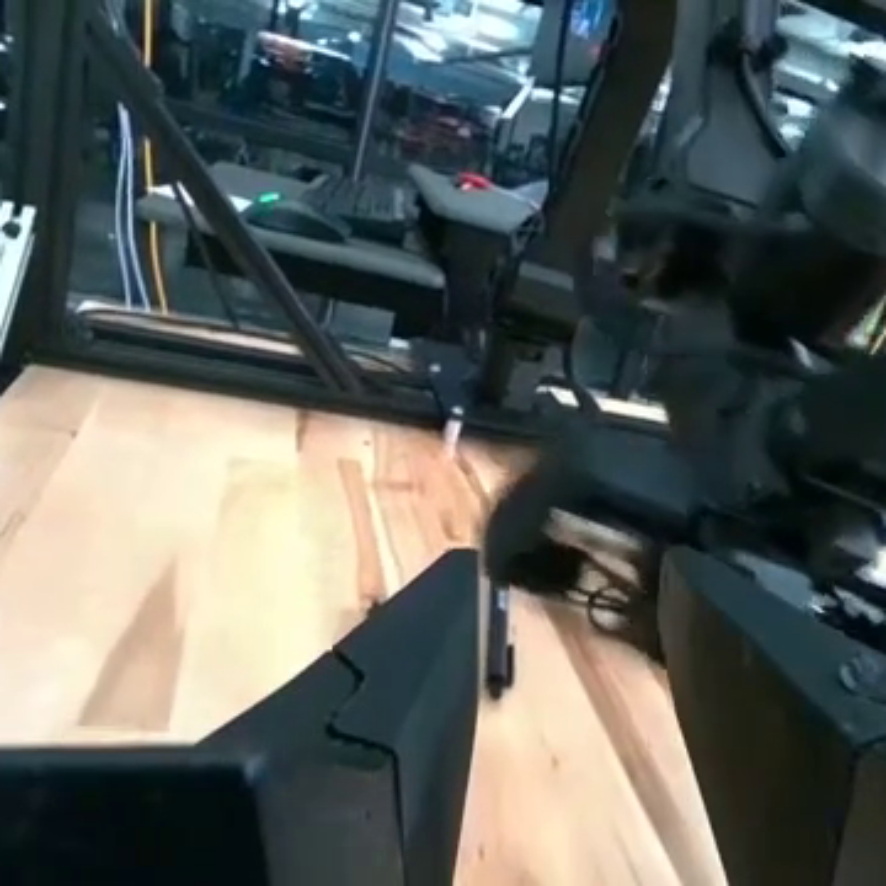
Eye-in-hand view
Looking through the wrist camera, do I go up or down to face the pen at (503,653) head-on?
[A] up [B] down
[B] down
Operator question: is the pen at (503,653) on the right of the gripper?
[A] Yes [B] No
[B] No
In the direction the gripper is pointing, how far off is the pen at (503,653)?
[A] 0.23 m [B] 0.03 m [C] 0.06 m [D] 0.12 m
[A] 0.23 m
